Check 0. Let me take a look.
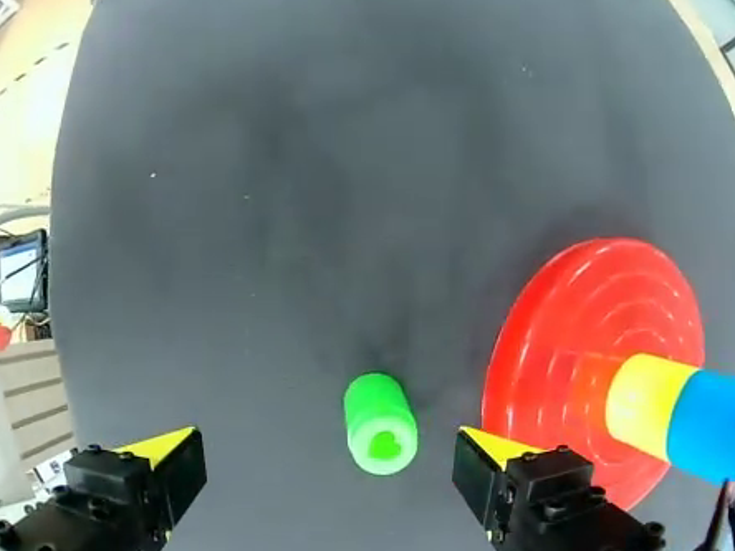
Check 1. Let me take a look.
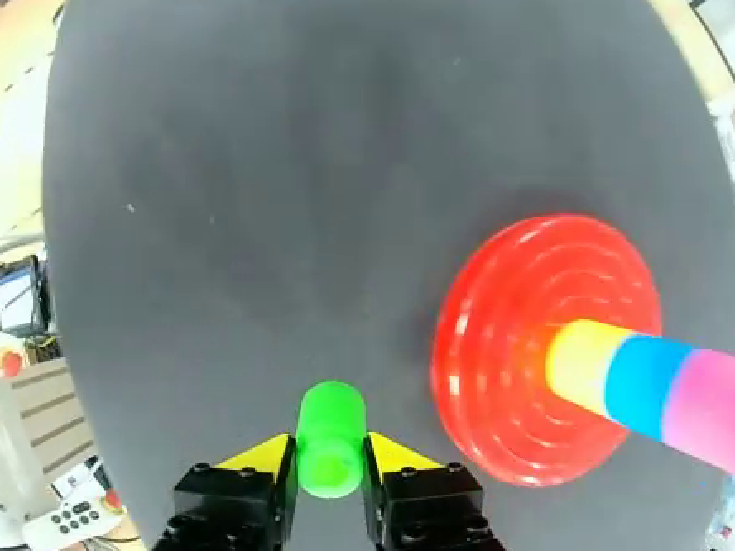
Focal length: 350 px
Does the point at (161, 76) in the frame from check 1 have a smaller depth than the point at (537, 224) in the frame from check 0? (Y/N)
N
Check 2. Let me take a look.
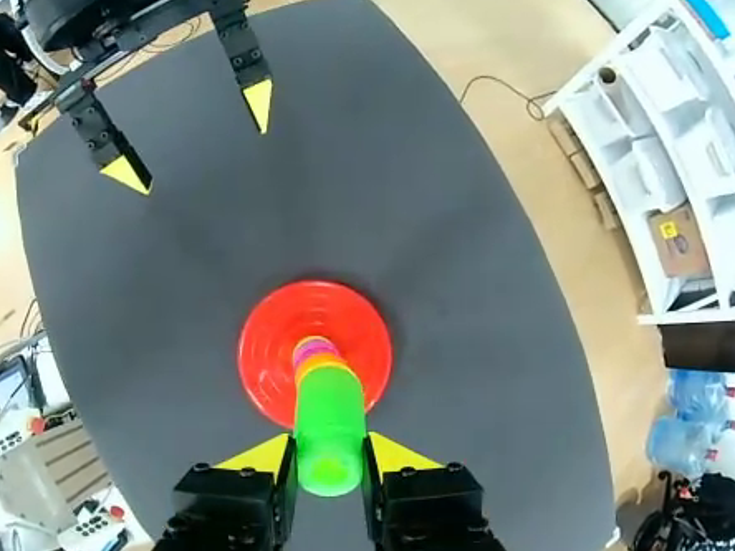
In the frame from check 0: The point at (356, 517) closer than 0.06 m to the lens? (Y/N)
N
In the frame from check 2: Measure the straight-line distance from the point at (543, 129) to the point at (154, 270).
1.577 m
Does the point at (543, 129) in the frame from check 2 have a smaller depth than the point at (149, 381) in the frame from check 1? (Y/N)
N
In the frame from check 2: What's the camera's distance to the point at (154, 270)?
0.368 m
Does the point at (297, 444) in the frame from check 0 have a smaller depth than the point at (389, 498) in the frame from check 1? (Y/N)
N
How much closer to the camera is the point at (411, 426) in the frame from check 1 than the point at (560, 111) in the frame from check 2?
1.148 m
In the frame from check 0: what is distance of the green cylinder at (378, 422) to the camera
0.100 m
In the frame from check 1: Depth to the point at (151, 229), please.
0.187 m
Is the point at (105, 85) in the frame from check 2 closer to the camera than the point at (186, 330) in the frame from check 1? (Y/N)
N
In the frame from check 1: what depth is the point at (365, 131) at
0.193 m
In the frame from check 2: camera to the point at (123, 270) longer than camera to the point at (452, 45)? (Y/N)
N
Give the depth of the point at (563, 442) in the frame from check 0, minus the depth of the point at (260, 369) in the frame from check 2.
-0.223 m
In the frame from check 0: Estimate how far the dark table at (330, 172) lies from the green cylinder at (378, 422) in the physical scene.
0.113 m
